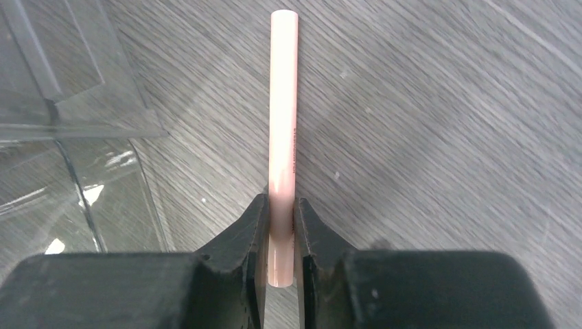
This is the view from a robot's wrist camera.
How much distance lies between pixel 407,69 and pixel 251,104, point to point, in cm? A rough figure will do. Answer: Somewhere around 8cm.
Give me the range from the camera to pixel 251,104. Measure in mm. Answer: The depth is 149mm.
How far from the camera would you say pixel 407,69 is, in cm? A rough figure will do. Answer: I'd say 14cm.
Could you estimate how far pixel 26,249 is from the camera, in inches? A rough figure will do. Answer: The camera is 7in from pixel 26,249.
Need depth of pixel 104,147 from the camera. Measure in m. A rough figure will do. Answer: It's about 0.16m away.
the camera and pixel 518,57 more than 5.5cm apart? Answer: yes
